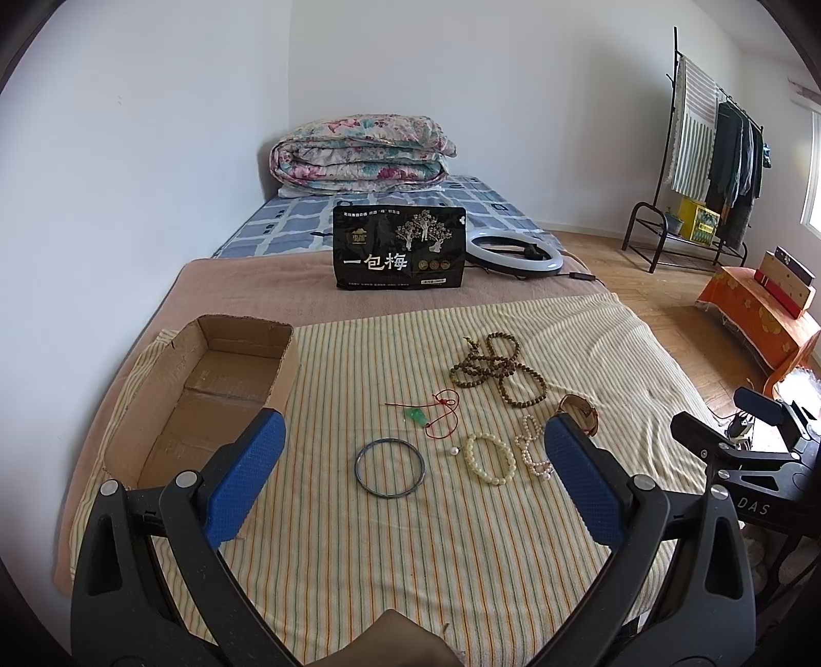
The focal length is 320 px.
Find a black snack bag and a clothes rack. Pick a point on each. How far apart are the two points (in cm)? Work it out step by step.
Black snack bag: pixel (389, 246), depth ≈ 54.2 cm
Clothes rack: pixel (662, 230), depth ≈ 148.7 cm
Offset across the image ≈ 170.6 cm
Depth offset = 148.7 - 54.2 = 94.5 cm
Distance = sqrt(offset across the image^2 + depth offset^2) = sqrt(170.6^2 + 94.5^2) = 195.0 cm
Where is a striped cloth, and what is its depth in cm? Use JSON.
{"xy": [486, 566], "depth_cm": 21.6}
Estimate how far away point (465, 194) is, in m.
1.275
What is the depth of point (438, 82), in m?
1.306
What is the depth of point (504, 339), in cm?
46.4
